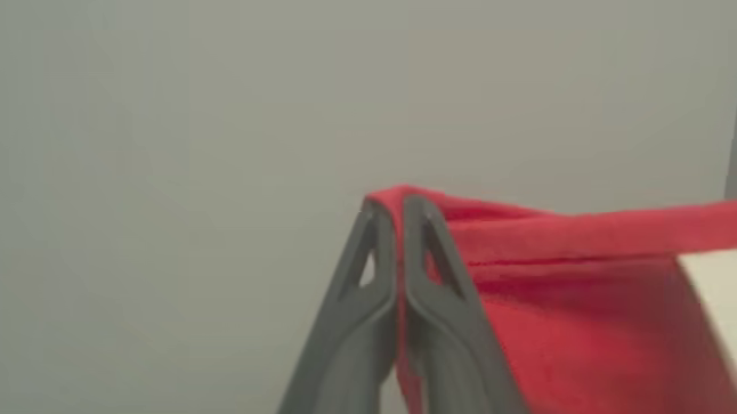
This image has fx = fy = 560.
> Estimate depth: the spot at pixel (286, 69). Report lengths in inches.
approximately 15.6in
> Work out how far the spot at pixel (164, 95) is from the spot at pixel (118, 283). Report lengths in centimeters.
approximately 14.8cm
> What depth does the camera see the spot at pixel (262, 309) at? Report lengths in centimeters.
approximately 45.6cm
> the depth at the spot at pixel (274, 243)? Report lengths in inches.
approximately 17.4in
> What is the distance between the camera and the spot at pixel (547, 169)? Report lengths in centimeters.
approximately 42.9cm
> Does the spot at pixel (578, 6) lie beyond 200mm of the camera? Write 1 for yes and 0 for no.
1
